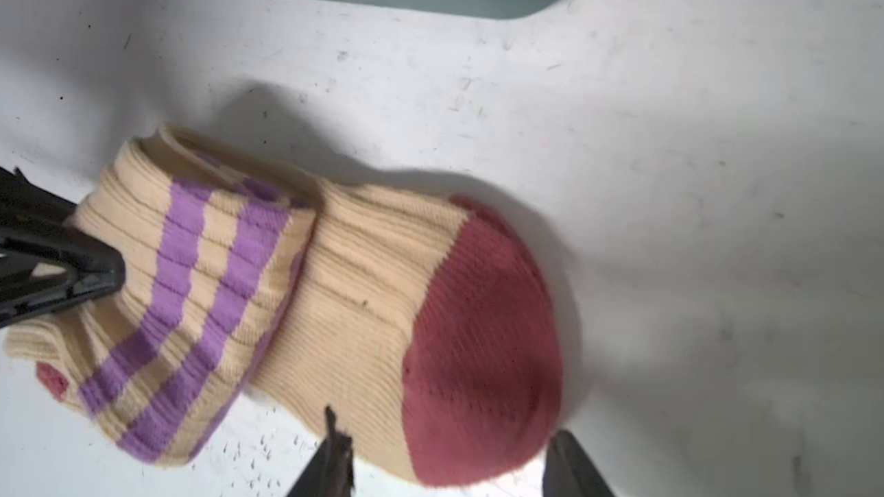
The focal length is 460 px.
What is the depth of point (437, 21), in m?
0.144
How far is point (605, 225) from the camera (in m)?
0.120
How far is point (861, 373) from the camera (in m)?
0.097
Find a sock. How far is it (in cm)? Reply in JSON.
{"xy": [147, 358], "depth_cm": 14.5}
